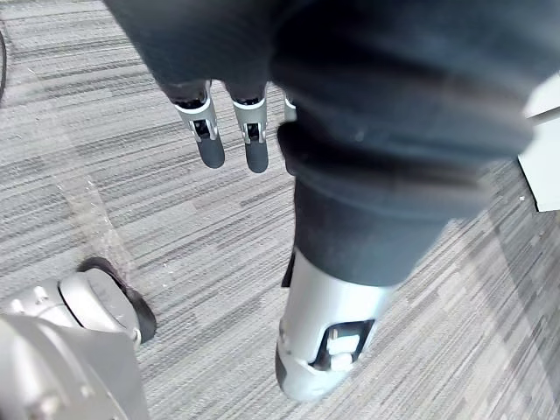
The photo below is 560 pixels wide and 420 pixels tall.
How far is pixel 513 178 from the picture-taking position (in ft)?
4.104

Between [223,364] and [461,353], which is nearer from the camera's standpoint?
[223,364]

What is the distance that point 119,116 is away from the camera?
1.812 feet

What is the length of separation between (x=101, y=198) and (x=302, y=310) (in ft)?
1.912

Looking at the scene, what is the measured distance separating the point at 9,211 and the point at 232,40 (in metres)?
0.623

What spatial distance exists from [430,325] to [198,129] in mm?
998

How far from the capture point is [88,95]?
1.752 feet

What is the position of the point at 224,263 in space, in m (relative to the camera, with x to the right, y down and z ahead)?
(-0.147, 0.103, 0.609)

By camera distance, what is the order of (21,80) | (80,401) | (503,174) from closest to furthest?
1. (80,401)
2. (21,80)
3. (503,174)

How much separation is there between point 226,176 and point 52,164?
322 millimetres

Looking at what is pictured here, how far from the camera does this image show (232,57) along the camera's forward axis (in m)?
0.059

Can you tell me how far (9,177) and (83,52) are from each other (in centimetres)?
28.4

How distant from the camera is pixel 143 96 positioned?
0.578 metres

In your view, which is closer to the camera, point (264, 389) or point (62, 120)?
point (62, 120)

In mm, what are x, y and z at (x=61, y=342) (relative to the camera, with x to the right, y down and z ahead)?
(-143, 78, 167)

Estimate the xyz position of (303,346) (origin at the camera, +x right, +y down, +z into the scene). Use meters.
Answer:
(0.006, 0.050, 0.104)

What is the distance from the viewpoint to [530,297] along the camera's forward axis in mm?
1201

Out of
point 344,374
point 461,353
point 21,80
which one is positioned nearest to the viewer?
point 344,374

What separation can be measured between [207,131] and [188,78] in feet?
0.294

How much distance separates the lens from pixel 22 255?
0.459 metres

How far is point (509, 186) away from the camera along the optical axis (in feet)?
4.021

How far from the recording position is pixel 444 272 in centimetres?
95.9

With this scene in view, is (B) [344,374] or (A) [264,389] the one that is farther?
(A) [264,389]
